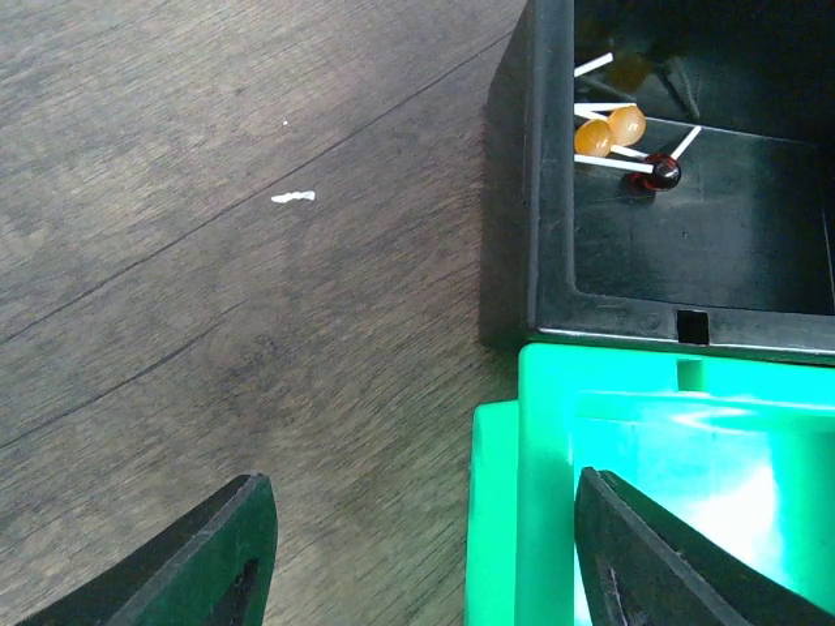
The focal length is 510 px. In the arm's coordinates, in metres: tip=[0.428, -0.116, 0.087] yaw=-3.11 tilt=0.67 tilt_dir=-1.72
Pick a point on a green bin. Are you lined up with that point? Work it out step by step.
Green bin: pixel (726, 440)
Where the gripper would land if lowered vertically: (393, 473)
Gap right in the image ≈ 0.117 m
Gap up in the image ≈ 0.008 m
Image right, in the arm's axes = (cos(yaw), sin(yaw)) = (cos(-3.11), sin(-3.11)) = (-1.000, -0.032)
Image up, in the arm's axes = (-sin(yaw), cos(yaw)) = (0.032, -1.000)
Move = gap right × image right + gap up × image up = 0.117 × (-1.000, -0.032) + 0.008 × (0.032, -1.000) = (-0.117, -0.012) m
New position = tip + move = (0.428, -0.116) + (-0.117, -0.012) = (0.311, -0.128) m
Length of the move = √((-0.117)² + (-0.012)²) = 0.118 m
Lined up (within 0.02 m)? 0.118 ≥ 0.02, so no
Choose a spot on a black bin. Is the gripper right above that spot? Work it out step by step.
Black bin: pixel (714, 264)
Where the gripper would land if lowered vertically: (393, 473)
Gap right in the image ≈ 0.125 m
Gap up in the image ≈ 0.075 m
Image right, in the arm's axes = (cos(yaw), sin(yaw)) = (cos(-3.11), sin(-3.11)) = (-1.000, -0.032)
Image up, in the arm's axes = (-sin(yaw), cos(yaw)) = (0.032, -1.000)
Move = gap right × image right + gap up × image up = 0.125 × (-1.000, -0.032) + 0.075 × (0.032, -1.000) = (-0.123, -0.079) m
New position = tip + move = (0.428, -0.116) + (-0.123, -0.079) = (0.305, -0.195) m
Length of the move = √((-0.123)² + (-0.079)²) = 0.146 m
Lined up (within 0.02 m)? 0.146 ≥ 0.02, so no
